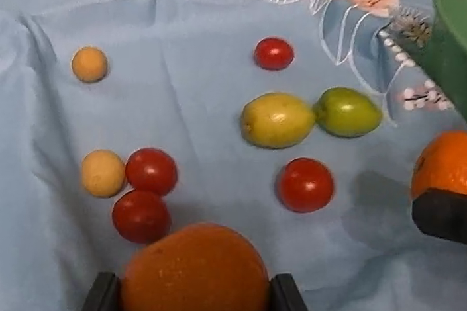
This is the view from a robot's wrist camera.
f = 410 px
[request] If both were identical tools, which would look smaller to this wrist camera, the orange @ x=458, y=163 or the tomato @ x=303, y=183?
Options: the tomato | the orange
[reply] the tomato
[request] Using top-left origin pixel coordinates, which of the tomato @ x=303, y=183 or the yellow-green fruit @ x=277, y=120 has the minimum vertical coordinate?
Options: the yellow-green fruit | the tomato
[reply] the yellow-green fruit
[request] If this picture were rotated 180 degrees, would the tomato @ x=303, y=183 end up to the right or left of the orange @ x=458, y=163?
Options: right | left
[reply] right
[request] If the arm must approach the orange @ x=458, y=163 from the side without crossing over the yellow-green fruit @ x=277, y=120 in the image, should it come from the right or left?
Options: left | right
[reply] right
